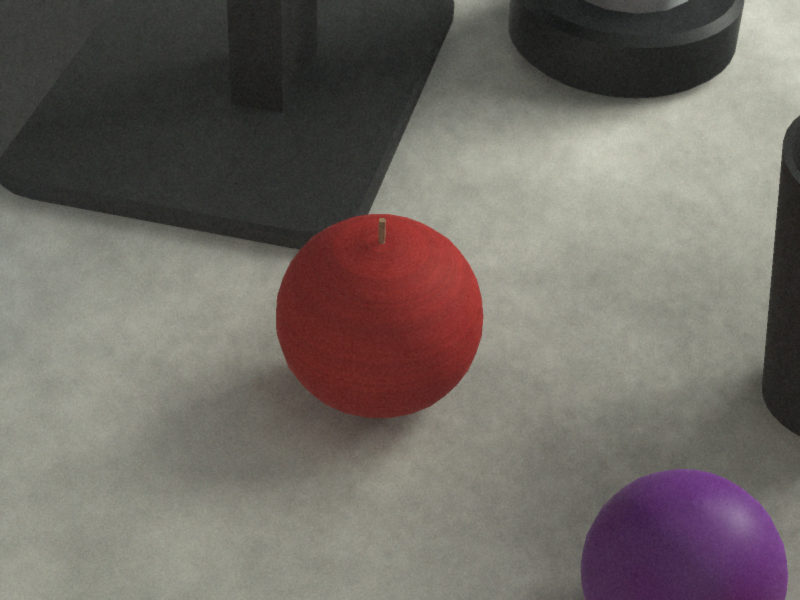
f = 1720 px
Please estimate how far the surface at [715, 35] lies from the surface at [675, 99].
That's roughly 1.4 inches.
Depth estimate for the surface at [770, 505], please.
24.8 inches, roughly.
Of the two, the surface at [387, 207] and the surface at [684, 542], which one is farther back?
The surface at [387, 207].
The surface at [790, 231] and the surface at [684, 542]: distance?
Straight line: 5.2 inches.
How far from the camera would you say the surface at [675, 99] is?
The camera is 32.5 inches from the surface at [675, 99].
I'd like the distance from the camera to the surface at [715, 35].
Around 32.1 inches.
